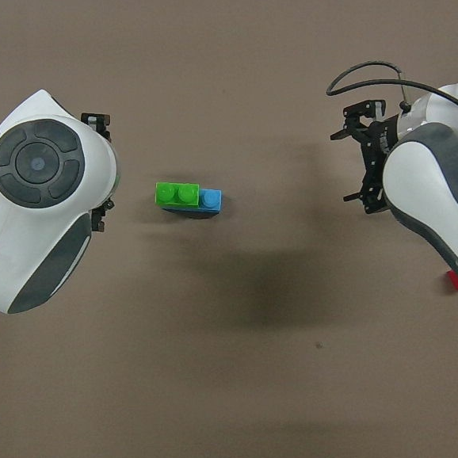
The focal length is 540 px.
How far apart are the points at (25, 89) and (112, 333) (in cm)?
41.8
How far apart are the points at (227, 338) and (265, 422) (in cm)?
13.6
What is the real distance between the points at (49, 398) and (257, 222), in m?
0.417
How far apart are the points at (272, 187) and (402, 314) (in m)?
0.281
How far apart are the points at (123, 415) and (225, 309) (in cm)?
22.1
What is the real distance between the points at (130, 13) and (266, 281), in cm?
49.0
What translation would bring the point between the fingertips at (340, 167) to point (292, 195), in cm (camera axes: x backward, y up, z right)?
-5.3, -4.0, -6.3
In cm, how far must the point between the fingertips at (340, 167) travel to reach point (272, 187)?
11.2
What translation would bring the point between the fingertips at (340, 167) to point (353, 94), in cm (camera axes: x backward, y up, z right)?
-7.1, 12.3, 3.7
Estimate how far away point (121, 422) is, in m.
0.817
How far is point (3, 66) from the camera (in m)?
0.884
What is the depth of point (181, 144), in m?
0.875
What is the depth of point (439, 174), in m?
0.466
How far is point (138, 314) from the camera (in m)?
0.841
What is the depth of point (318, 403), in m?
0.824
